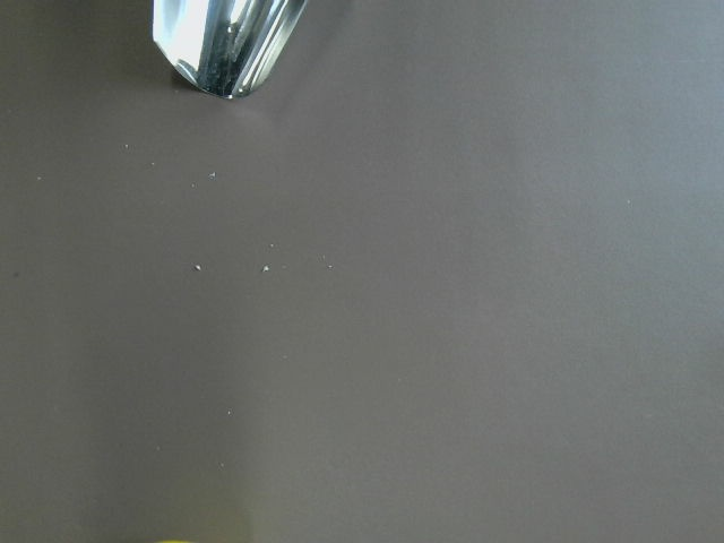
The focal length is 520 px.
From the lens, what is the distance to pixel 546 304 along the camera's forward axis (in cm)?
31.2

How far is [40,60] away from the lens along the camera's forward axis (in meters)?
0.31

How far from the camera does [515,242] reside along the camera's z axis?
12.30 inches

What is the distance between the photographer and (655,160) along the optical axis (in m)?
0.32

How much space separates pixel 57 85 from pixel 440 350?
275mm

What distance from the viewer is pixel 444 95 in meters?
0.31

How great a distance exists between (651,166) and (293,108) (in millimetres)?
217

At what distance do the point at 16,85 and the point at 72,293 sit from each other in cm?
12.7

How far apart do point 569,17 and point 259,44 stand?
185 millimetres

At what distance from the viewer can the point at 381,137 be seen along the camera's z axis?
31.1 cm

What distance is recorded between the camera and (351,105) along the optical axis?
0.31m

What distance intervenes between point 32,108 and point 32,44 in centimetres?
3.8

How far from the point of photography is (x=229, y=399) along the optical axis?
30.8 cm

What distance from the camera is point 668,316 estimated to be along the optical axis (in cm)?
31.4

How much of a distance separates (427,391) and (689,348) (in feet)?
0.53

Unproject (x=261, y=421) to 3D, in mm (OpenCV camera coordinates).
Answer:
(-60, 89, 308)

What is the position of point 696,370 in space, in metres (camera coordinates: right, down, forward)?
(0.200, 0.061, 0.314)

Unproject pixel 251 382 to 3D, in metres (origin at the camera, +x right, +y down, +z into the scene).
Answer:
(-0.066, 0.067, 0.308)
